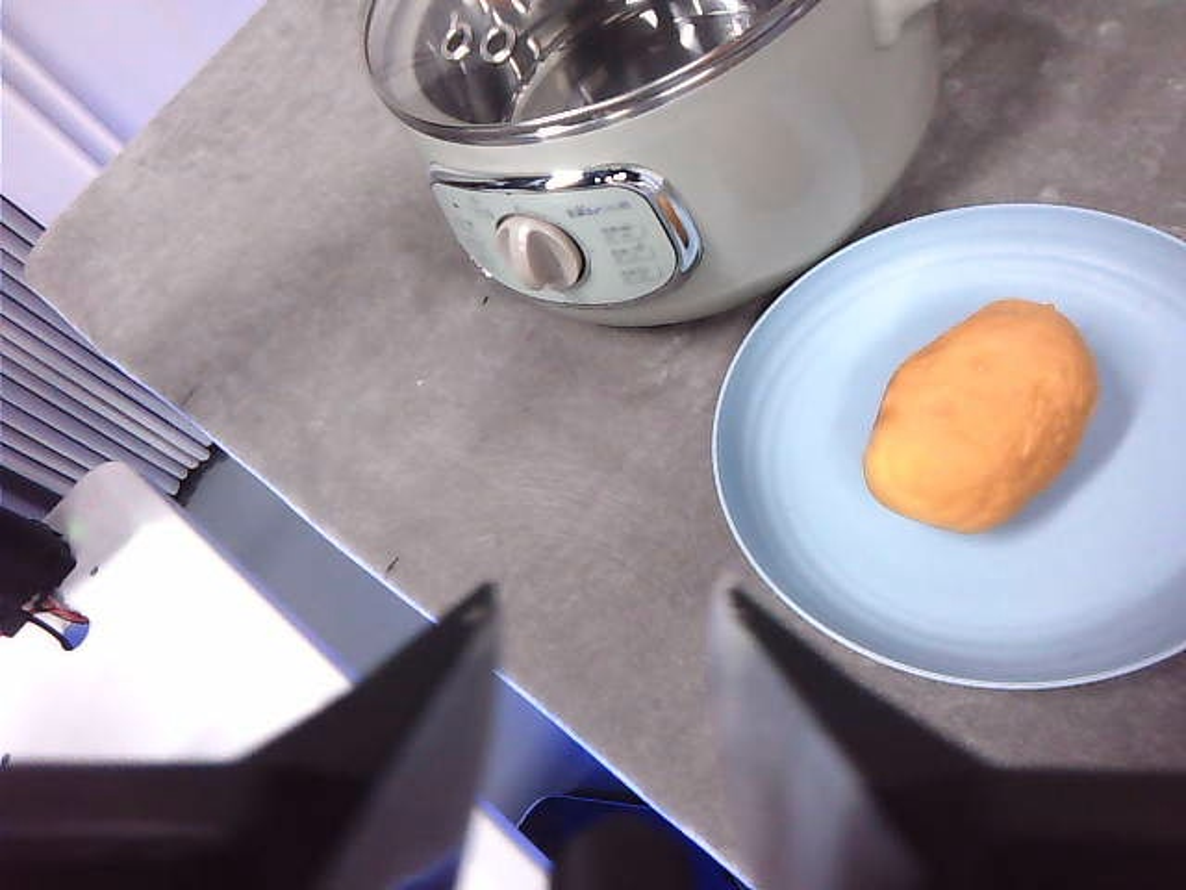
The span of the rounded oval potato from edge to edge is 6 cm.
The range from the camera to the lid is 44 cm.
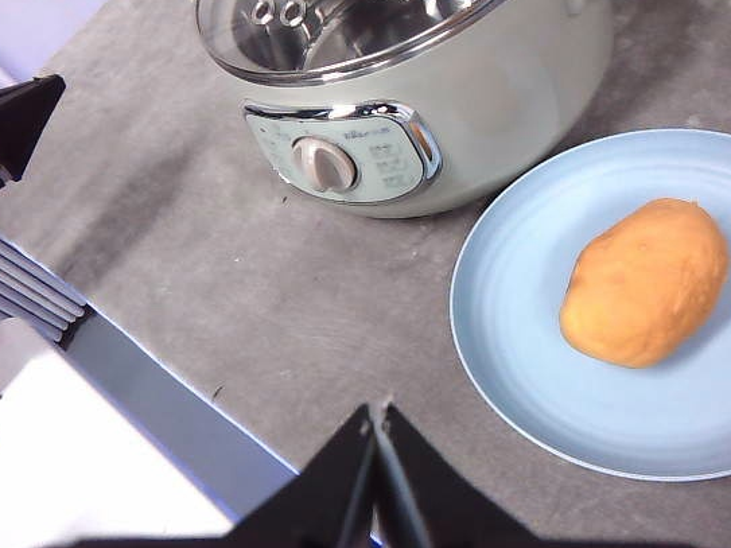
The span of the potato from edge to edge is 6 cm.
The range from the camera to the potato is 27 cm.
